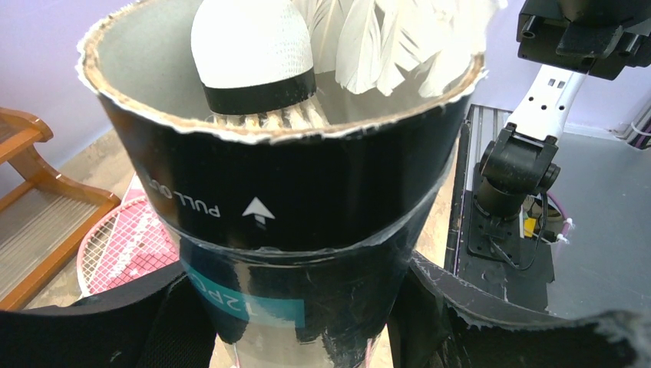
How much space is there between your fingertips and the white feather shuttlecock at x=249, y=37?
The straight-line distance between the gripper tips and the white feather shuttlecock at x=249, y=37 is 9.4 centimeters.
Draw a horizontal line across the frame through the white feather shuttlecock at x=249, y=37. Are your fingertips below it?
Yes.
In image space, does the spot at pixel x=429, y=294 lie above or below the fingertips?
The spot at pixel x=429, y=294 appears below the fingertips in the image.
